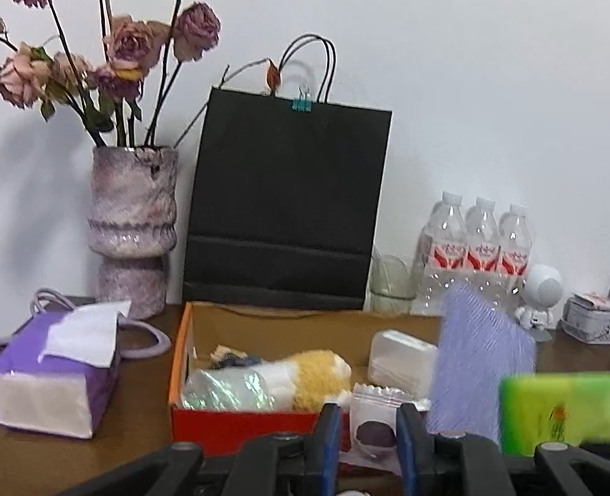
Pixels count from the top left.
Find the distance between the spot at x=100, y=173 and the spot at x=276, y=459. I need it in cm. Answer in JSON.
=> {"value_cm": 57.7}
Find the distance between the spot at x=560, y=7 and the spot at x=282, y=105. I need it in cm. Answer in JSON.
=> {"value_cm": 56.0}
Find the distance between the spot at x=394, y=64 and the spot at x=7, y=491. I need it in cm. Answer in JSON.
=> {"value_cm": 73.5}
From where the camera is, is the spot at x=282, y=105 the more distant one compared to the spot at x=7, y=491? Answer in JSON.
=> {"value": true}
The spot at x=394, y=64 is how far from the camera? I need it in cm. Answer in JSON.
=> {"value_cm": 69.6}
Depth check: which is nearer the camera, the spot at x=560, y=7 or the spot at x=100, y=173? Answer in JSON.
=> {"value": "spot at x=100, y=173"}
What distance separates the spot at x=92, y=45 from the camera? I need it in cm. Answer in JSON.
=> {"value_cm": 64.6}
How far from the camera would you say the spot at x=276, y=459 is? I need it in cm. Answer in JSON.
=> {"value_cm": 8.9}
